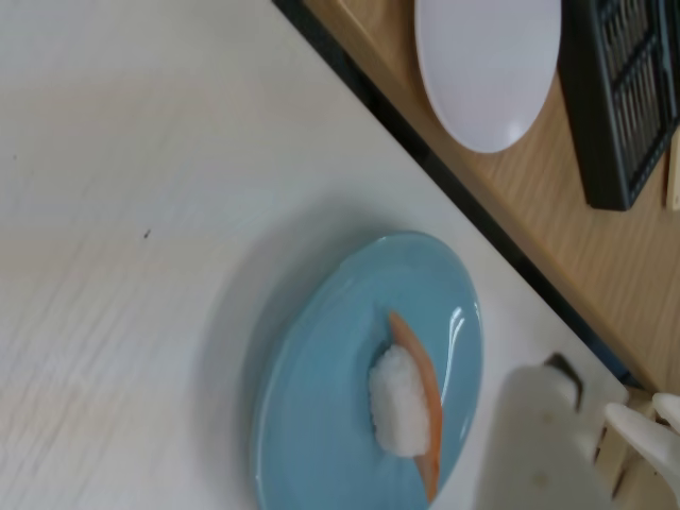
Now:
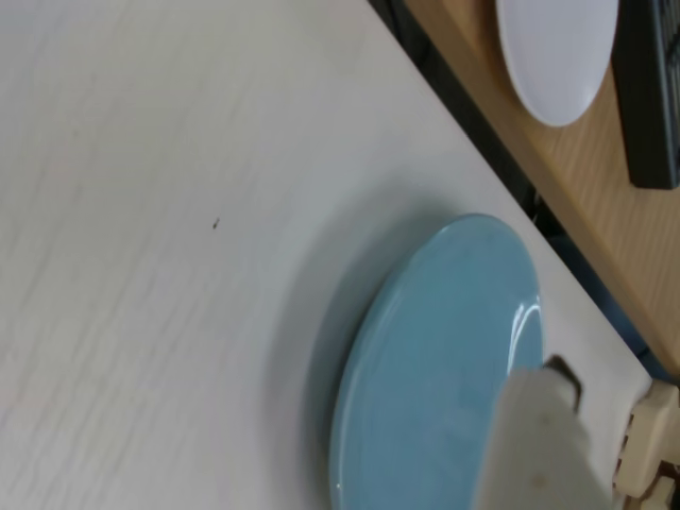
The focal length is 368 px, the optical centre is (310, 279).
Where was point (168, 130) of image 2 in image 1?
[377, 151]
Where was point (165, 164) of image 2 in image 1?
[371, 176]
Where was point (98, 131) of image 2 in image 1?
[337, 151]
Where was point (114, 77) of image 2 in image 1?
[352, 113]
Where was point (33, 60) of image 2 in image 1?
[311, 101]
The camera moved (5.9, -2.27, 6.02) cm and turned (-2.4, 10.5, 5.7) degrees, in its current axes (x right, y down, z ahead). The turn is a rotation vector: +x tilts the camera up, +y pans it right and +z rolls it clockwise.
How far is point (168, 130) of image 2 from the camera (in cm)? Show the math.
Match in image 1: (377, 151)
Lens distortion: small
With the camera's turn undone = (377, 151) rotated by (2.4, -10.5, -5.7) degrees = (296, 133)
Parallax in x = 296 - 168 = 128 px
Pixels from centre = 296 - 310 = -14 px
Depth = (focal length · move right - pixels from centre · move ahead) / parallax = (368 · 5.9 - (-14) · 6.02) / 128 = (2171.2 - (-84.28)) / 128 = 2255.48 / 128 = 17.6 cm
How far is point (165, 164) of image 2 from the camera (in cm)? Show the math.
Match in image 1: (371, 176)
Lens distortion: small
With the camera's turn undone = (371, 176) rotated by (2.4, -10.5, -5.7) degrees = (292, 158)
Parallax in x = 292 - 165 = 127 px
Pixels from centre = 292 - 310 = -18 px
Depth = (focal length · move right - pixels from centre · move ahead) / parallax = (368 · 5.9 - (-18) · 6.02) / 127 = (2171.2 - (-108.36)) / 127 = 2279.56 / 127 = 17.9 cm
